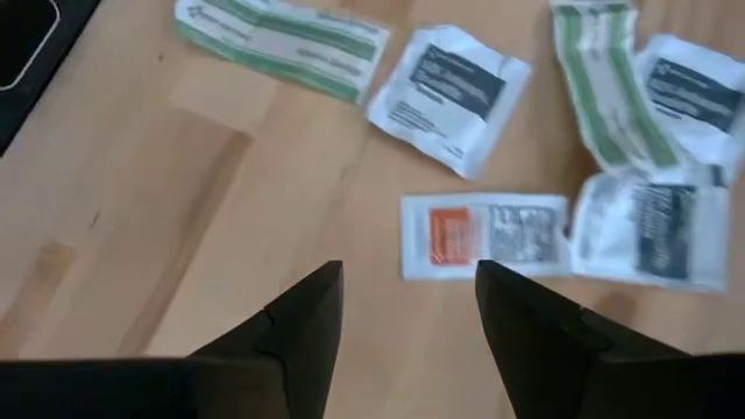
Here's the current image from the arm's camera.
Along the approach direction, how far must the gripper still advance to reach the orange-marked sachet at pixel x=487, y=233, in cm? A rough figure will do. Reply in plain English.
Around 4 centimeters forward.
Should the TCP slide left or right to align with the orange-marked sachet at pixel x=487, y=233? Reply in plain English.
right
